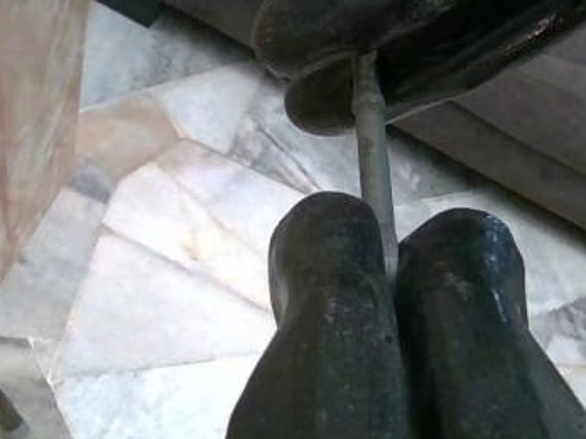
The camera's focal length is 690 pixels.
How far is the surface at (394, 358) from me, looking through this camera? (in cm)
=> Estimated at 6.6 cm.
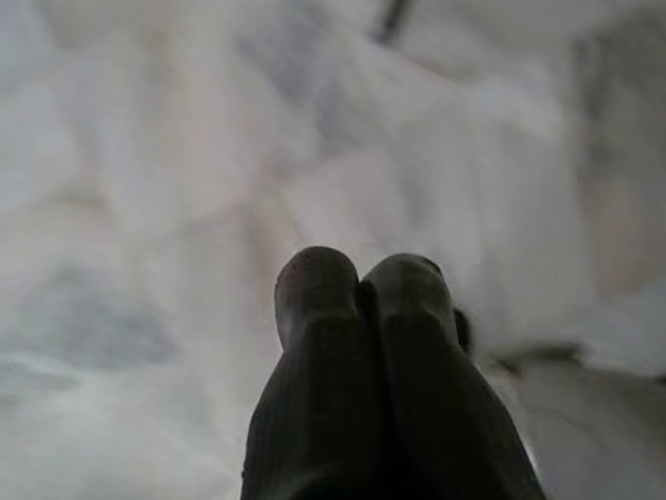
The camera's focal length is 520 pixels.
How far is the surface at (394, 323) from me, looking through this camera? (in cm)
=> Estimated at 7.3 cm.
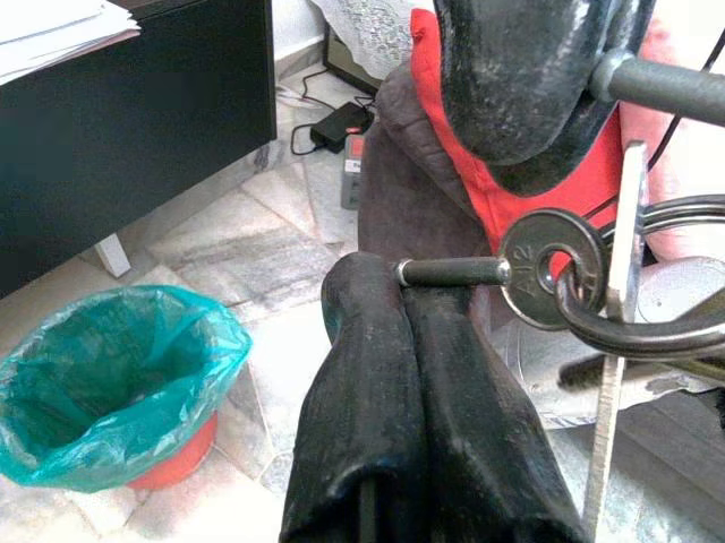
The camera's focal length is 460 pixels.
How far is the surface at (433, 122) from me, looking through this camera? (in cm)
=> Estimated at 51.8 cm.
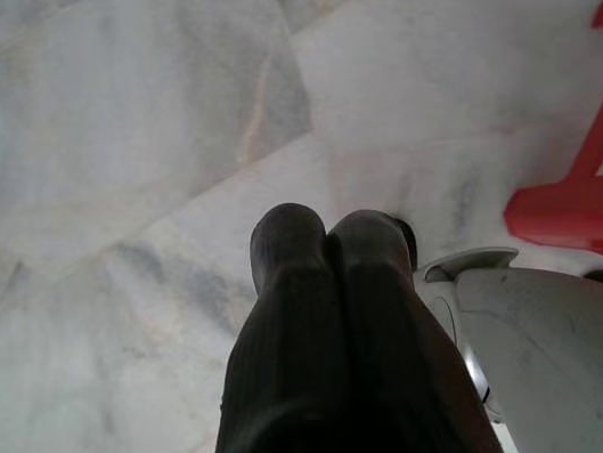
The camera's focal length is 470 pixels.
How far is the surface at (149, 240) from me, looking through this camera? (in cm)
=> Estimated at 63.6 cm.
